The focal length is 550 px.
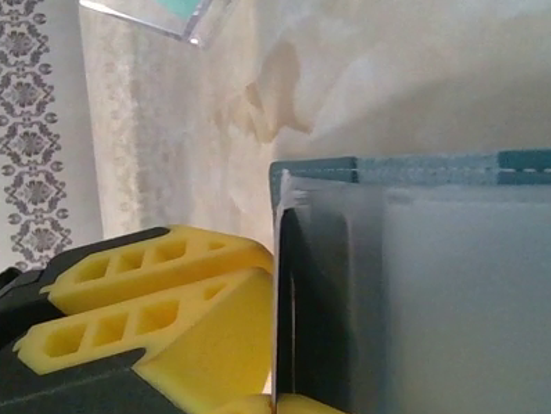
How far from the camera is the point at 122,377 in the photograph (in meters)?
0.113

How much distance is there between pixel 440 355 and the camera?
8.0cm

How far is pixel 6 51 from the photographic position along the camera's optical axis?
0.644 m

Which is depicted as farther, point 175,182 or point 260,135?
point 175,182

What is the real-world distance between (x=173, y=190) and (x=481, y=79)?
22.1cm

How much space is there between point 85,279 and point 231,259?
4.6 cm

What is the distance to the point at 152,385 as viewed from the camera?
114 mm

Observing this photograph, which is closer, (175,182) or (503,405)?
(503,405)

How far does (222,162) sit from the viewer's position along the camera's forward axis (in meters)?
0.212

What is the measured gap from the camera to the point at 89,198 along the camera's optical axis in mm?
690

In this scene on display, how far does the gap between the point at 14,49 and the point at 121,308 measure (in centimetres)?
62.0

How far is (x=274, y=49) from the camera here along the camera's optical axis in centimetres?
15.7

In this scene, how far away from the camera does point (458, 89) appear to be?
0.305 ft

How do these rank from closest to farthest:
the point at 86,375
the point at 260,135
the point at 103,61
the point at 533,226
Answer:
the point at 533,226 → the point at 86,375 → the point at 260,135 → the point at 103,61

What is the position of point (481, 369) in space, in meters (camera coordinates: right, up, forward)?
(0.028, -0.022, 0.075)

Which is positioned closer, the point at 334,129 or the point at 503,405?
the point at 503,405

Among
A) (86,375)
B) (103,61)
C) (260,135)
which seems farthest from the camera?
(103,61)

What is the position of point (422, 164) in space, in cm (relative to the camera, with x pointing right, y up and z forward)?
(2.5, 0.7, 9.3)

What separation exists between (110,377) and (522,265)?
84 mm

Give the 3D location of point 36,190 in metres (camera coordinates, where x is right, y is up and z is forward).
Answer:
(-0.295, 0.020, 0.666)

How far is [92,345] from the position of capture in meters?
0.124

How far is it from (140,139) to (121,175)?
10.6 cm
